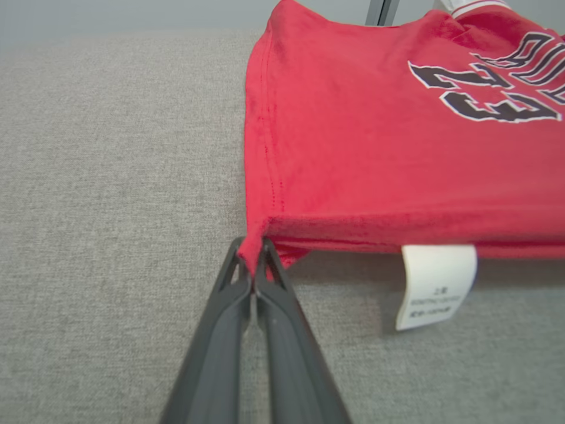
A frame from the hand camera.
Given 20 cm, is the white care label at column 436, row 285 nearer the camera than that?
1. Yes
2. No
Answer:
1.
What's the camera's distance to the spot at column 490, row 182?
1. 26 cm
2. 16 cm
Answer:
2.
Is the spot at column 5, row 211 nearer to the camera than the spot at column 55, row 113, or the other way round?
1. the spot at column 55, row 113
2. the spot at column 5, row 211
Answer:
2.
